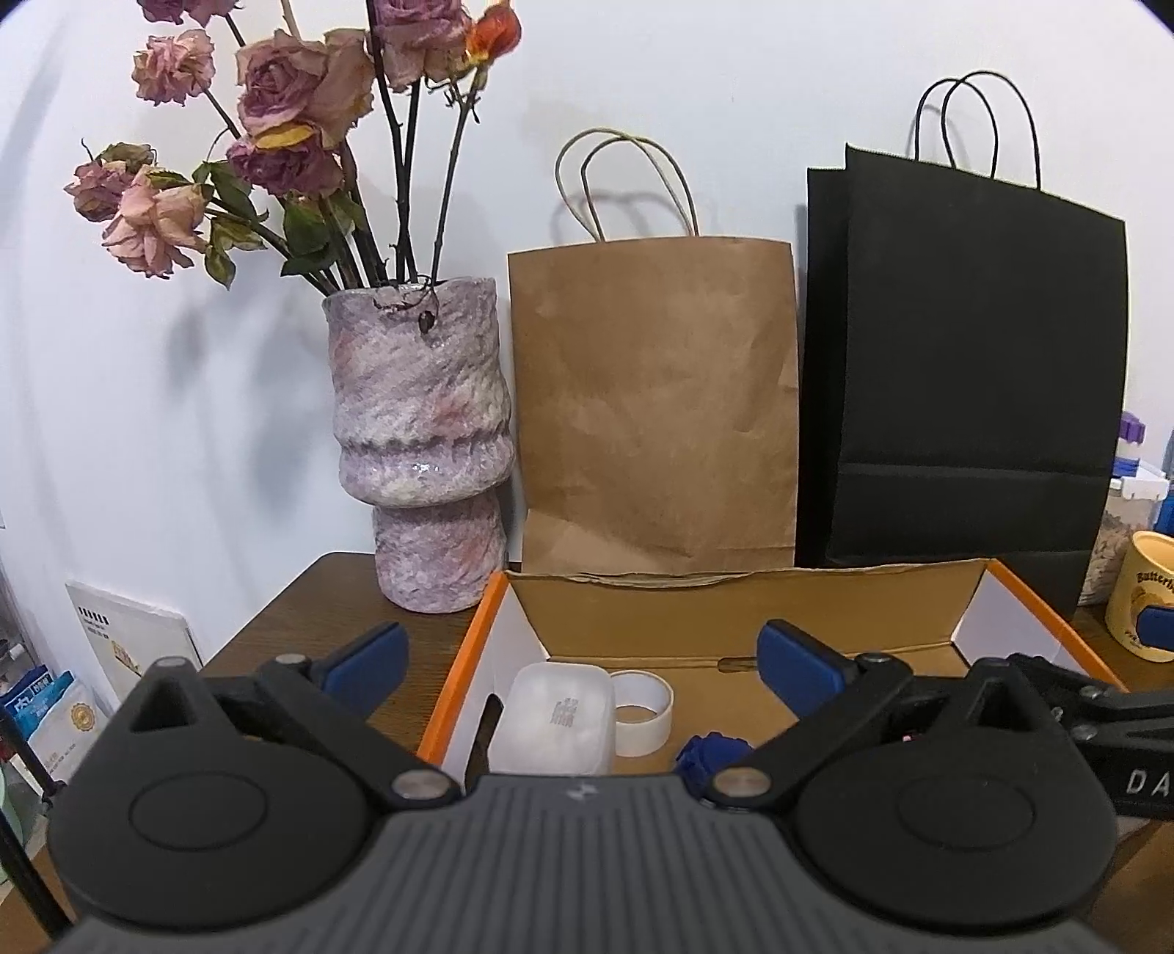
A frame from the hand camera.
[request] Using a camera-centered coordinate system with x right, y down, z forward, where is the purple vase, in m?
[reply] [-0.106, -0.027, 0.341]
[request] From the gripper camera's point of view, where exactly is the tape roll? Please answer with x, y, z in m using the axes x right, y down, z forward.
[reply] [0.033, 0.113, 0.279]
